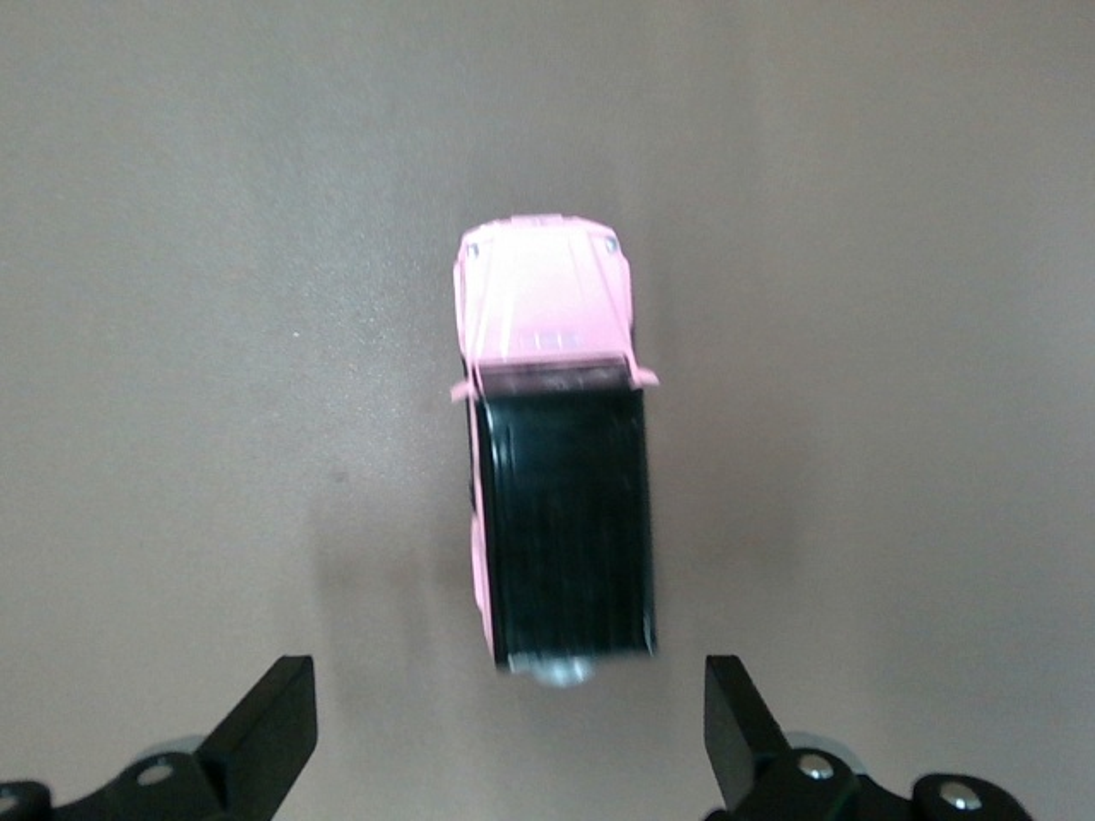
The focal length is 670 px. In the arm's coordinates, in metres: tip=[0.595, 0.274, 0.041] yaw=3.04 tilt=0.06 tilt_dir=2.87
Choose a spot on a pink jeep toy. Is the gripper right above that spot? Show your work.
Pink jeep toy: at (553, 383)
Where the gripper would land: (511, 602)
Error right in the image ≈ 0.011 m
Error up in the image ≈ 0.071 m
Image right, in the arm's axes = (cos(yaw), sin(yaw)) = (cos(3.04), sin(3.04)) = (-0.995, 0.101)
Image up, in the arm's axes = (-sin(yaw), cos(yaw)) = (-0.101, -0.995)
Move = error right · image right + error up · image up = 0.011 · (-0.995, 0.101) + 0.071 · (-0.101, -0.995) = (-0.018, -0.070) m
Goal = tip + move = (0.595, 0.274) + (-0.018, -0.070) = (0.577, 0.204) m
Distance to move = √((-0.018)² + (-0.070)²) = 0.072 m
Lined up (within 0.02 m)? 0.072 ≥ 0.02, so no
